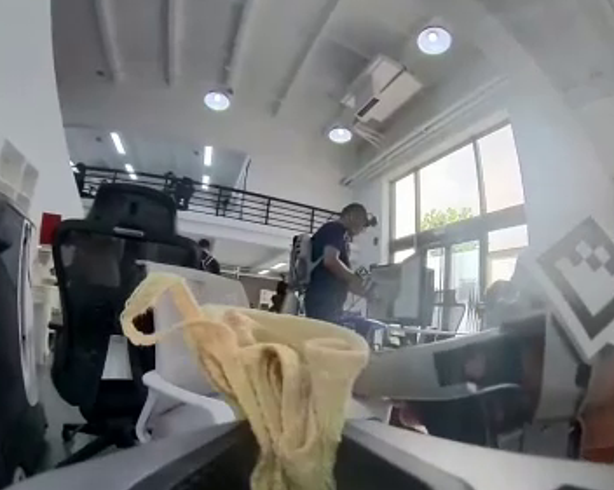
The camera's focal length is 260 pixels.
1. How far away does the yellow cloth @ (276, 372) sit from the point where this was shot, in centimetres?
The depth is 8.9 centimetres.
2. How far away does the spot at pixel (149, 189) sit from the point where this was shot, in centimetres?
The depth is 81.5 centimetres.
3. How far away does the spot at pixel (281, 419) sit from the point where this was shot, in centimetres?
The depth is 8.2 centimetres.
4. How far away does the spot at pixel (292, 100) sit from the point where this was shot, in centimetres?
The depth is 581.0 centimetres.
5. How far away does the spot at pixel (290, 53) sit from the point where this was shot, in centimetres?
The depth is 488.3 centimetres.
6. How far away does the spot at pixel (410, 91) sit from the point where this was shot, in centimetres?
The depth is 476.5 centimetres.
